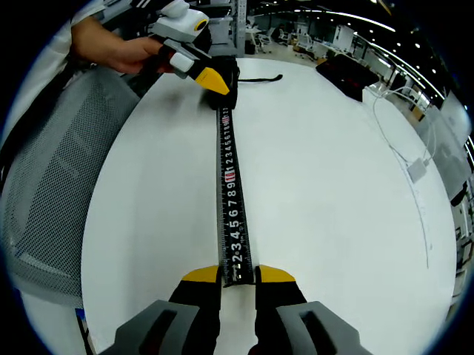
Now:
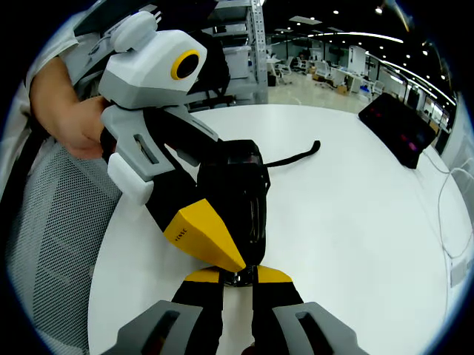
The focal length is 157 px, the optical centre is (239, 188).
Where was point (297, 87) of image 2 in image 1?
[276, 56]
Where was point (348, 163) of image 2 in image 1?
[297, 85]
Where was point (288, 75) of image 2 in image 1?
[268, 44]
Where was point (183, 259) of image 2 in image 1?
[191, 115]
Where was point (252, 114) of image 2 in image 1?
hidden
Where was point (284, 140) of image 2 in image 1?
[253, 73]
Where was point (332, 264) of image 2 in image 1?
[282, 116]
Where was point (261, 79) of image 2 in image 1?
[240, 46]
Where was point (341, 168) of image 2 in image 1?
[290, 86]
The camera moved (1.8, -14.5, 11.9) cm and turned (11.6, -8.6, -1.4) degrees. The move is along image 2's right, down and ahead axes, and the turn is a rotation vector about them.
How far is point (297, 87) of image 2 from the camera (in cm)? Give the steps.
Match in image 1: (276, 56)
Lens distortion: too large to triangulate
Depth ≈ 272.7 cm
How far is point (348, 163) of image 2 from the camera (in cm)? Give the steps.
Match in image 1: (297, 85)
Lens distortion: too large to triangulate
Depth ≈ 21.2 cm
